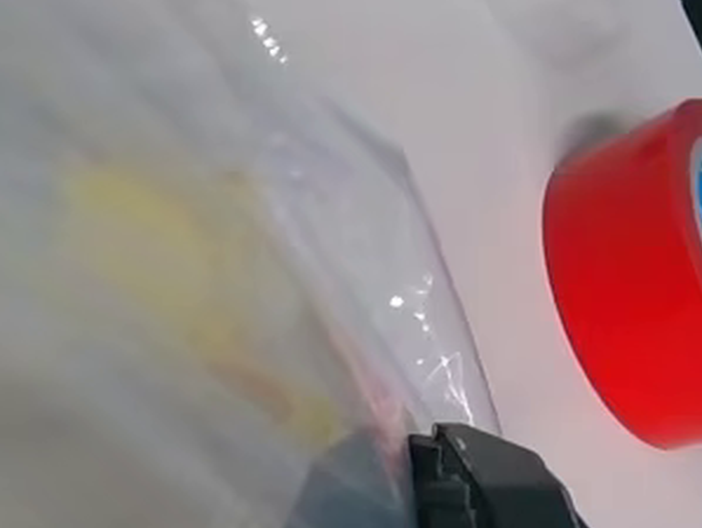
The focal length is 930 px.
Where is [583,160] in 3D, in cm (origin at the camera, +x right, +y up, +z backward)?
(7.7, 3.3, -31.3)

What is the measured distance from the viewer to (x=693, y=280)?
0.265m

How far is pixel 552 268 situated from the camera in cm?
28.9

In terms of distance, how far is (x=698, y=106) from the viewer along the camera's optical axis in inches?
12.14

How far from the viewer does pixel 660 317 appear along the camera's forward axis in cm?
27.1

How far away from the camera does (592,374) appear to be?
28.3cm

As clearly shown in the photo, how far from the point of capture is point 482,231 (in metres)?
0.269

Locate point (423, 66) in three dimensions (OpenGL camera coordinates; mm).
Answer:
(21, 56, -274)

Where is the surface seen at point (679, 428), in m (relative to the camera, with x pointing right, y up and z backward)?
(0.102, -0.051, -0.287)

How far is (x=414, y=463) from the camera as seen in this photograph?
0.085 metres

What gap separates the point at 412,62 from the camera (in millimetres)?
270

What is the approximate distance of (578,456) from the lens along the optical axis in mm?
261
